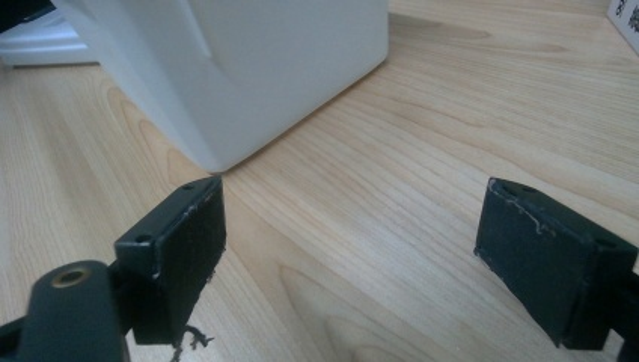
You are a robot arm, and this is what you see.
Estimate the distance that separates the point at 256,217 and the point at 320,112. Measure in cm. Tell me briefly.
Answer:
Around 9 cm.
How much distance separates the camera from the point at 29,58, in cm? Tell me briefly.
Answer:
Roughly 38 cm.
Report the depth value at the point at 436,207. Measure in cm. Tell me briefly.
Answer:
Approximately 15 cm.
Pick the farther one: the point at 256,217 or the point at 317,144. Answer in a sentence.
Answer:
The more distant is the point at 317,144.
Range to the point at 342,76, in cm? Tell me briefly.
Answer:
Approximately 21 cm.
